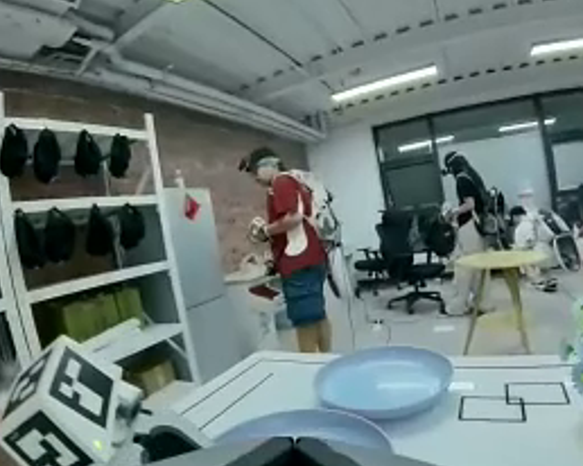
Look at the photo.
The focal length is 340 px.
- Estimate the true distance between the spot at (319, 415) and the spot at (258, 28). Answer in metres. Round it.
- It comes to 3.3 m.
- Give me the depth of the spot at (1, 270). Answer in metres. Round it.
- Somewhere near 1.3 m.
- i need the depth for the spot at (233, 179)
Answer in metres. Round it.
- I'd say 4.1 m.
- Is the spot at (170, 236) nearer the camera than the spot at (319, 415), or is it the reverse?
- The spot at (319, 415), by the look of it.
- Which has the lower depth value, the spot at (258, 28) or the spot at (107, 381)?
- The closer one is the spot at (107, 381).
